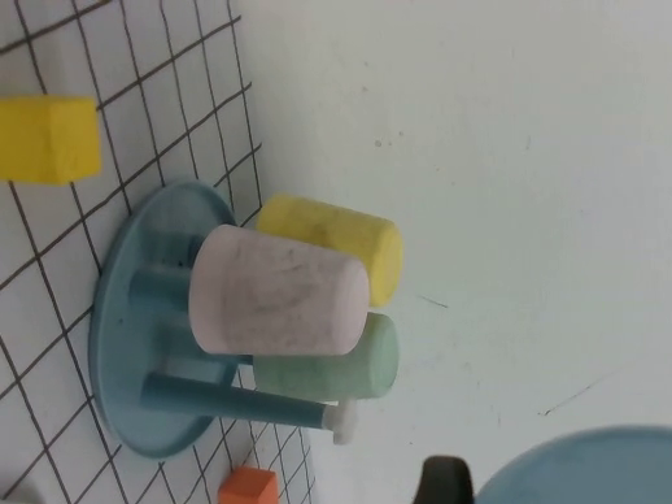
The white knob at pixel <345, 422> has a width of 21 millimetres.
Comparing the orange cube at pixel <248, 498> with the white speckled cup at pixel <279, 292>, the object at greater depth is the orange cube.
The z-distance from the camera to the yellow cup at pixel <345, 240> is 524 millimetres.
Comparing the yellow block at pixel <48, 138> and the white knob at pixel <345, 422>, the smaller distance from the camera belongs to the yellow block.
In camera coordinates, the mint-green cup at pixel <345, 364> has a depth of 531 millimetres.
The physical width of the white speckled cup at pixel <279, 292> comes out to 69 millimetres.
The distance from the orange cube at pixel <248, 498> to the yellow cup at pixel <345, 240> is 266 millimetres.
